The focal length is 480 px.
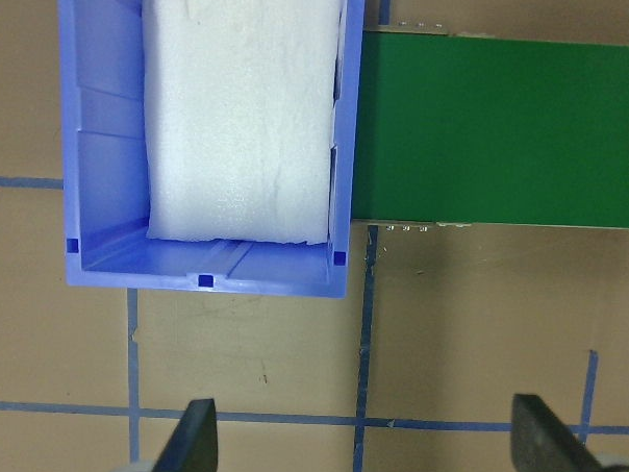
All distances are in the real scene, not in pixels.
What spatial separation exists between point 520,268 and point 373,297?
5.94 inches

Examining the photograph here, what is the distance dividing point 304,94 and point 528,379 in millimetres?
370

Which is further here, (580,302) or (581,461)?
(580,302)

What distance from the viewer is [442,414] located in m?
0.511

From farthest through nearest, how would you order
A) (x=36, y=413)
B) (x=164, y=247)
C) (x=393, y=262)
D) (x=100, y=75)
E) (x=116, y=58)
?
(x=36, y=413)
(x=393, y=262)
(x=164, y=247)
(x=116, y=58)
(x=100, y=75)

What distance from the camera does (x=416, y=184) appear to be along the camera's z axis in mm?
400

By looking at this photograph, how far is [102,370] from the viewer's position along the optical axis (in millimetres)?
509

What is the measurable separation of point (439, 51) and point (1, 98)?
407 millimetres

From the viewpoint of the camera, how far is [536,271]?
485mm

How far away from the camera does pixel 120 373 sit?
1.669 ft

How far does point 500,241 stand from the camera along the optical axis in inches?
18.90

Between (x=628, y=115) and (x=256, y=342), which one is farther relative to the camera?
(x=256, y=342)

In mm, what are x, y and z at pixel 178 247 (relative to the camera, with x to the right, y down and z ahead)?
(-120, 10, 429)

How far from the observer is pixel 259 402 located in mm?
512

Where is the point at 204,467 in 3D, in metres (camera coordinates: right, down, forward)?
(-0.030, 0.063, 0.131)

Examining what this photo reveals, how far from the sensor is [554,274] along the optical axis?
1.591 ft

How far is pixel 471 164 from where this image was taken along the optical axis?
1.303ft

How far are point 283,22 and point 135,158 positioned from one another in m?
0.175

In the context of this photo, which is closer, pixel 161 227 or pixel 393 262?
pixel 161 227

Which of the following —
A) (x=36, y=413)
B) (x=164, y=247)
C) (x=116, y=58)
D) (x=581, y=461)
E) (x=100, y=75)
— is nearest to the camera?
(x=581, y=461)

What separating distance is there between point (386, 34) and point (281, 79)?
99 mm

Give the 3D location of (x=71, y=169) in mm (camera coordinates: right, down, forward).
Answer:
(-168, -46, 337)

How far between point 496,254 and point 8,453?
560 mm
